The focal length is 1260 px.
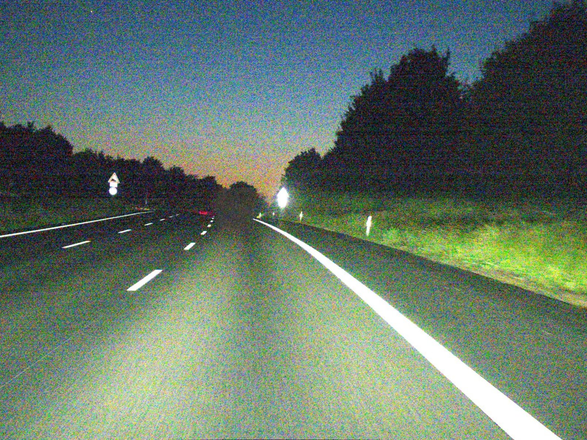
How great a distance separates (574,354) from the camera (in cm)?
1268

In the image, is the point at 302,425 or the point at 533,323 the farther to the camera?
the point at 533,323

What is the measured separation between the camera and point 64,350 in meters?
12.6

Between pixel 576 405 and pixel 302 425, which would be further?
pixel 576 405

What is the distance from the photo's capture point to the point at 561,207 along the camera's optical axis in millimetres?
33886

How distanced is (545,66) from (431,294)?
28.5m

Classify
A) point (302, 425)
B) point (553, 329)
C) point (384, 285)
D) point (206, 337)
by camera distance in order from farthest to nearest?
point (384, 285)
point (553, 329)
point (206, 337)
point (302, 425)

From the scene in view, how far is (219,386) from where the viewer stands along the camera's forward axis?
10334mm

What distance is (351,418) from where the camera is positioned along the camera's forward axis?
898 cm

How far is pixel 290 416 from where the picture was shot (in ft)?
29.1

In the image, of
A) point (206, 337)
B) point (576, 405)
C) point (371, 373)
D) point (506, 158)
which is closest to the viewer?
point (576, 405)

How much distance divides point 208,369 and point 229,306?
22.7ft

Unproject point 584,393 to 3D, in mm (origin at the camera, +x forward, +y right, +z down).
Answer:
(10235, 2360, 1399)

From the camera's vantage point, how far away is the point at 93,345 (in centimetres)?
1313

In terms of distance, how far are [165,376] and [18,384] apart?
126 cm

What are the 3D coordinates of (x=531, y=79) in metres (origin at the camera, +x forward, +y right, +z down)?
(45.53, 8.58, -5.06)

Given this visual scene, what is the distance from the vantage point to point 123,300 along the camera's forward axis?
18738mm

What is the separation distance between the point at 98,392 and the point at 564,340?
6074 mm

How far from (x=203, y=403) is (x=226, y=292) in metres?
11.1

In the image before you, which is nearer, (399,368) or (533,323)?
(399,368)

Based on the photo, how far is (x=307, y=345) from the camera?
13231mm

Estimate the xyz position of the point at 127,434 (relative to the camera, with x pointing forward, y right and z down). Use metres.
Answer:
(8.18, -1.08, 1.39)

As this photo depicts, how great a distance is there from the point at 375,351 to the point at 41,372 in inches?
139
